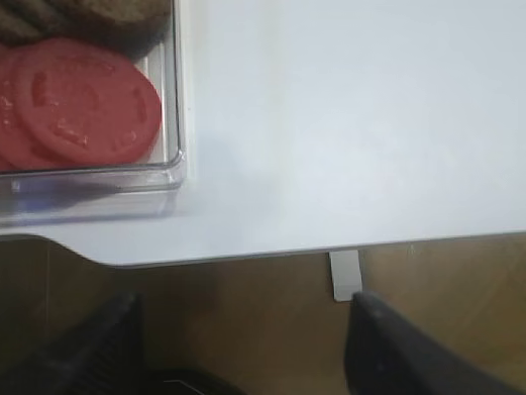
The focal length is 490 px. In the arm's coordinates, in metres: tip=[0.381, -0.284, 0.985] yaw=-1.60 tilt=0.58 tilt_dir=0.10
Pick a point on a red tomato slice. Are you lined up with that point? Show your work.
Red tomato slice: at (86, 103)
Spot straight below the gripper: (278, 323)
Offset right in the image ≈ -0.101 m
Offset up in the image ≈ 0.121 m
Image right, in the arm's axes = (cos(yaw), sin(yaw)) = (cos(-1.60), sin(-1.60)) = (-0.029, -1.000)
Image up, in the arm's axes = (-sin(yaw), cos(yaw)) = (1.000, -0.029)
Move = offset right × image right + offset up × image up = -0.101 × (-0.029, -1.000) + 0.121 × (1.000, -0.029) = (0.124, 0.097) m
New position = tip + move = (0.381, -0.284) + (0.124, 0.097) = (0.505, -0.187) m
Distance to move = √(0.124² + 0.097²) = 0.157 m
Lined up (within 0.02 m)? 0.157 ≥ 0.02, so no
